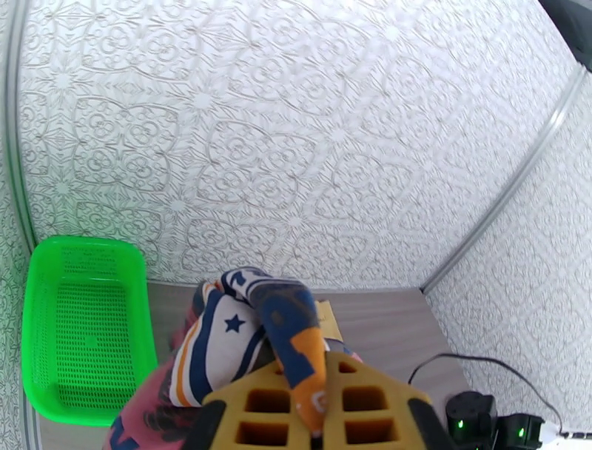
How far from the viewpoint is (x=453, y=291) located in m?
0.933

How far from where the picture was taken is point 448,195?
755 mm

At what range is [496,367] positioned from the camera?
722 mm

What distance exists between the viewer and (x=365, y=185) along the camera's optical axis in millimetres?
645

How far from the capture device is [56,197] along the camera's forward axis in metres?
0.432

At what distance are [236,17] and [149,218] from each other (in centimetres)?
39.1

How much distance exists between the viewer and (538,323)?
64.5cm

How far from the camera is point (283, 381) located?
0.229ft

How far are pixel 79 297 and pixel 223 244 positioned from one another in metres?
0.353

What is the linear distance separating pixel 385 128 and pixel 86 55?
1.766 ft

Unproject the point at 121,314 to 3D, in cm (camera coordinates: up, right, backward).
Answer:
(-19.8, -38.1, -52.7)

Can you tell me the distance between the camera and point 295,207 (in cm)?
63.0

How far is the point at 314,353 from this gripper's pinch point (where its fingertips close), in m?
0.026

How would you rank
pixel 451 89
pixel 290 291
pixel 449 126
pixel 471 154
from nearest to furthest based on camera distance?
pixel 290 291 < pixel 451 89 < pixel 449 126 < pixel 471 154

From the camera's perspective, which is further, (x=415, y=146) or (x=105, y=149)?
(x=415, y=146)

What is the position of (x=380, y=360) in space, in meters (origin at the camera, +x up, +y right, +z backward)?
(-0.377, 0.198, -0.750)

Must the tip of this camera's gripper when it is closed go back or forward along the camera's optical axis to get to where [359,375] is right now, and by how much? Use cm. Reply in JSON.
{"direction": "back", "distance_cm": 1.8}

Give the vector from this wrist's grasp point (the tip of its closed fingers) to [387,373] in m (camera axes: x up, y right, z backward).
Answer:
(-0.359, 0.210, -0.633)

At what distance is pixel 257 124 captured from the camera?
485 millimetres

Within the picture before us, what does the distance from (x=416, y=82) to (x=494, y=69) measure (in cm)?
22.6

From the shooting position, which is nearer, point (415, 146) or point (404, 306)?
point (415, 146)

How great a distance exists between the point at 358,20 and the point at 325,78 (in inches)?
4.44

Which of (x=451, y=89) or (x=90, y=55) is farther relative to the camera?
(x=451, y=89)

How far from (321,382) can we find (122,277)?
0.646 meters

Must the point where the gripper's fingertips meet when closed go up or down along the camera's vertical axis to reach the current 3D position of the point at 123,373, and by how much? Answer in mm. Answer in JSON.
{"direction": "down", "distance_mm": 239}

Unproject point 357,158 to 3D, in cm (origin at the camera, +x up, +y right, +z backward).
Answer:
(11.6, 9.9, -59.1)

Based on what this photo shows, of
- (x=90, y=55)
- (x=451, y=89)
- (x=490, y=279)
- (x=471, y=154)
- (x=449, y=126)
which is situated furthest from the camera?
(x=490, y=279)
